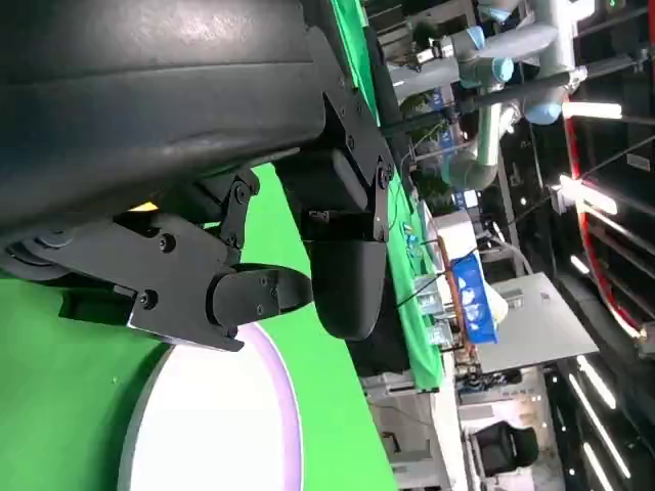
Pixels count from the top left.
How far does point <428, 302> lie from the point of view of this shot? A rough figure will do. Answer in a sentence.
The depth is 1.0 m.
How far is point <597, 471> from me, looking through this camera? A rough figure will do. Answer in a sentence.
It's roughly 4.8 m from the lens.
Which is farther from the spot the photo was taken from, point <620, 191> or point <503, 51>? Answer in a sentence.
Point <620, 191> is farther.
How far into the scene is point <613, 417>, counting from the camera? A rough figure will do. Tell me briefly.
Roughly 4.9 m from the viewpoint.
